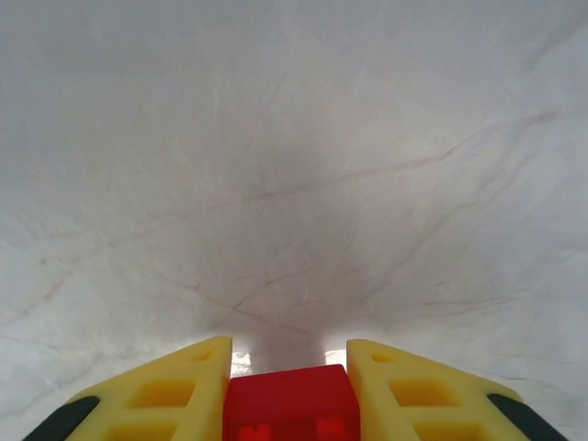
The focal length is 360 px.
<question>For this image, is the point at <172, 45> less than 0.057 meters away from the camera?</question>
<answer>No.</answer>
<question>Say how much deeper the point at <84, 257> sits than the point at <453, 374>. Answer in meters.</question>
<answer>0.046 meters.</answer>
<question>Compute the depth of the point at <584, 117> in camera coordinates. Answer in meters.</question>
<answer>0.118 meters.</answer>
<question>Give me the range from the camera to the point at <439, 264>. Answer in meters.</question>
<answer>0.122 meters.</answer>
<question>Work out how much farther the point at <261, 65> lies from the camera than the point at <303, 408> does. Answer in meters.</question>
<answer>0.037 meters.</answer>
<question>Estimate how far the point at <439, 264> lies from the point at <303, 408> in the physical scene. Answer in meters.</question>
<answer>0.072 meters.</answer>
